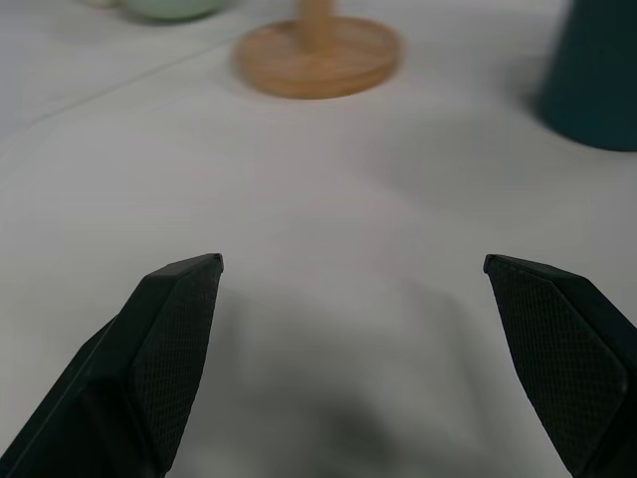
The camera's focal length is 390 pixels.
The camera is separated from the point at (x=94, y=339) by 6 cm.
From the look of it, the point at (x=325, y=51) is 28 cm from the camera.
Checking the point at (x=346, y=388) against the point at (x=279, y=102), the one with less depth is the point at (x=346, y=388).
Looking at the point at (x=204, y=296) and the point at (x=370, y=80), the one further back is the point at (x=370, y=80).
The depth at the point at (x=171, y=319) is 7 cm.
